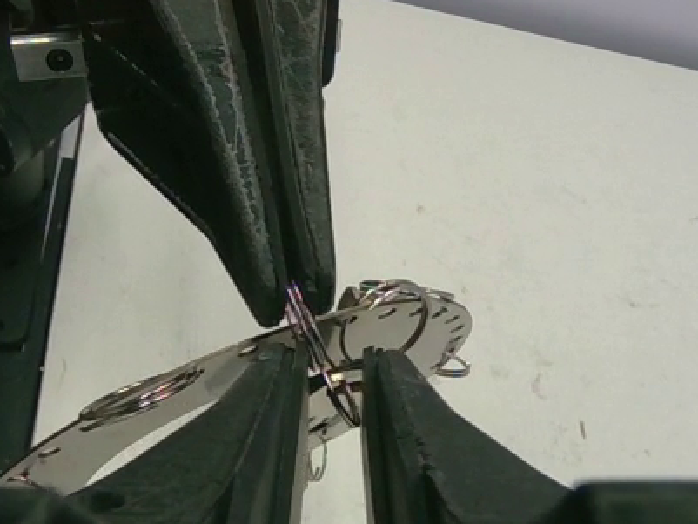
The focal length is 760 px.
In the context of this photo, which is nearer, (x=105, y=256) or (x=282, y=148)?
(x=282, y=148)

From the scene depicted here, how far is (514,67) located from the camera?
68.5cm

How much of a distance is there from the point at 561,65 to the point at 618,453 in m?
0.371

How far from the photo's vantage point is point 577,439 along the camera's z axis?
50.6 cm

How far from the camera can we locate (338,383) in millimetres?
143

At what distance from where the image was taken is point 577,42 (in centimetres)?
74.8

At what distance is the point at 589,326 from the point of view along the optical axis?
559mm

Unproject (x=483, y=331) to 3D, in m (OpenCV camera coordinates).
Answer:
(0.093, 0.048, 0.526)

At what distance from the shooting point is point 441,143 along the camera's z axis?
0.607m

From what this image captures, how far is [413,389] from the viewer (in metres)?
0.116

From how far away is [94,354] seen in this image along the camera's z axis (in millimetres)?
433

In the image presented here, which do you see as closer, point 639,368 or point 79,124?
point 79,124

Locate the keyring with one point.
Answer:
(140, 399)

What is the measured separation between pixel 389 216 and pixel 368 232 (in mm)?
24

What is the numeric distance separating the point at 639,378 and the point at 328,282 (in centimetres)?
47.5

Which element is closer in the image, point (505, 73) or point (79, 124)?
point (79, 124)

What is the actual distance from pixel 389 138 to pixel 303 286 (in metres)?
0.469

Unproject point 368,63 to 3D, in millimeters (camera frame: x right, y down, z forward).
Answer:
(16, -164, 627)
